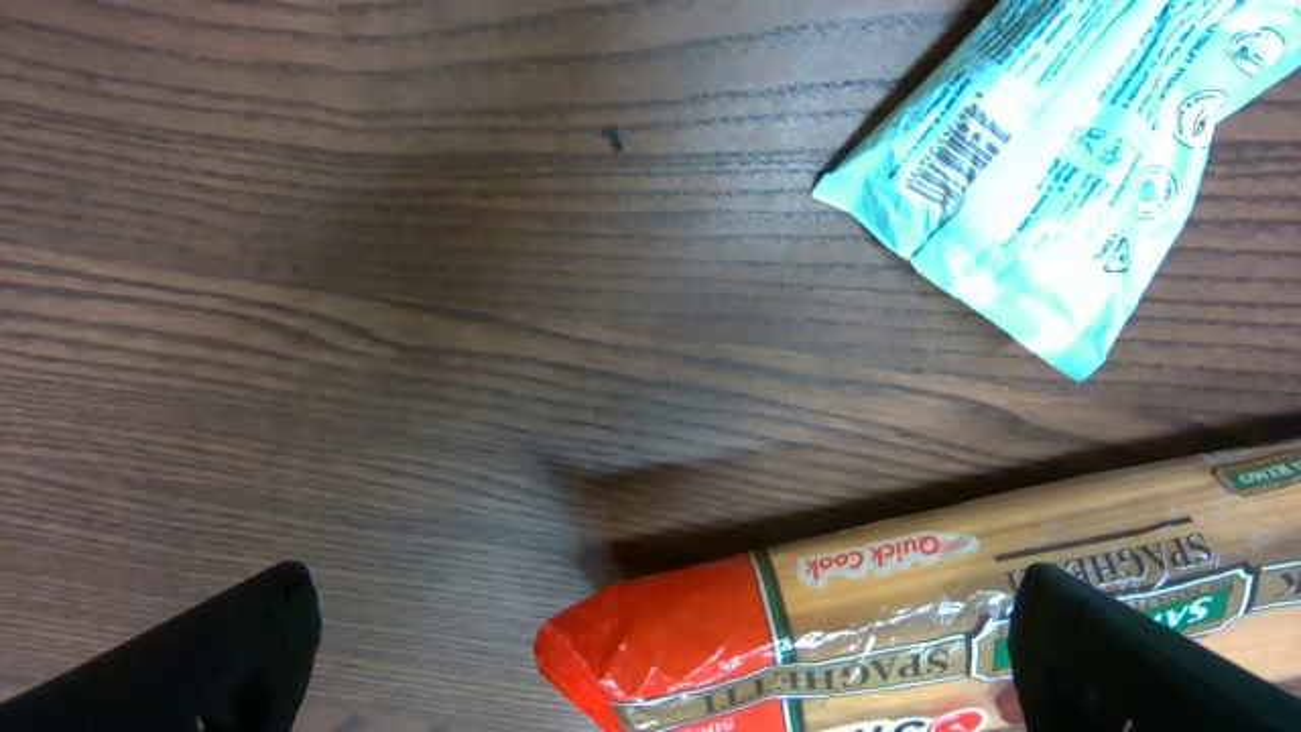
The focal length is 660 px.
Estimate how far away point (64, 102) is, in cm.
17.9
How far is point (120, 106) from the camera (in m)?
0.180
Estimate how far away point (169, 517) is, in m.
0.221
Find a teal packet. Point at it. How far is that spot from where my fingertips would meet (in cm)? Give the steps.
Where the fingertips would meet: pixel (647, 601), depth: about 9.5 cm
Teal packet: pixel (1023, 179), depth: about 16.0 cm
Ahead = object depth - fingertip depth = 16.0 - 9.5 = 6.5 cm
Right of the fingertips: about 9.1 cm
Down from the fingertips: about -8.0 cm
Distance = sqrt(ahead^2 + right^2 + down^2) = sqrt(6.5^2 + 9.1^2 + (-8.0)^2) = 13.7 cm
